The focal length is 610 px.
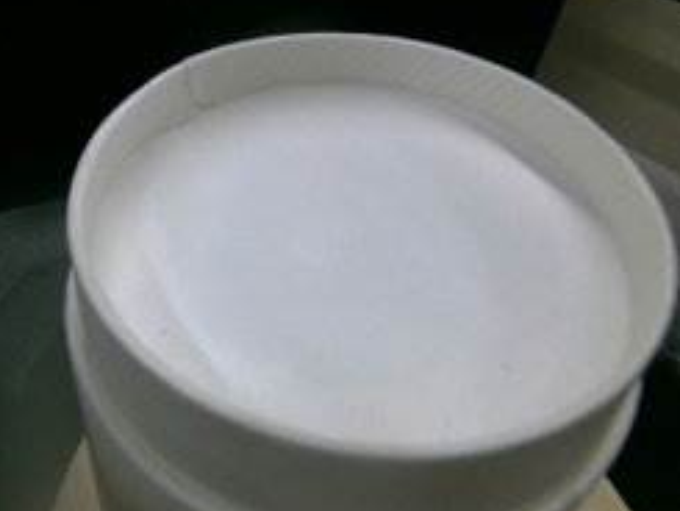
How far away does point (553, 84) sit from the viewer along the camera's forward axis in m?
1.599

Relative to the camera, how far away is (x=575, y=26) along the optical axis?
150.4cm

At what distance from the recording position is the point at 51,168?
134.2cm

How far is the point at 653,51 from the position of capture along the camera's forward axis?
54.88 inches

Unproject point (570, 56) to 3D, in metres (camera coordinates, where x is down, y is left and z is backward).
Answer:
(-0.485, -0.556, -1.541)

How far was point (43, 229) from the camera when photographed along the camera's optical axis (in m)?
1.470

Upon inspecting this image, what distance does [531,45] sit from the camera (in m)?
1.553

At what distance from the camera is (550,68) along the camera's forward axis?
5.209 feet

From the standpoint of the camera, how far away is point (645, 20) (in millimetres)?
1385
